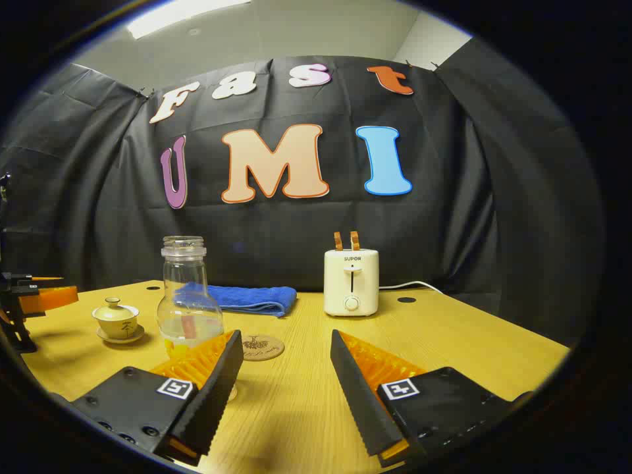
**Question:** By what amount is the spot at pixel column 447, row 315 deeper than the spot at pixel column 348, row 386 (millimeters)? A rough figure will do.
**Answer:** ~296 mm

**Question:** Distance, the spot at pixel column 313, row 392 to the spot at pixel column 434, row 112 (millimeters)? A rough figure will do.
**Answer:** ~1045 mm

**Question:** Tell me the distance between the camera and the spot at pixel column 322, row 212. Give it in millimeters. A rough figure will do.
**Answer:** ~670 mm

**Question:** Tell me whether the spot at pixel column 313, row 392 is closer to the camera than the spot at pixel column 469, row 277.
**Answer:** yep

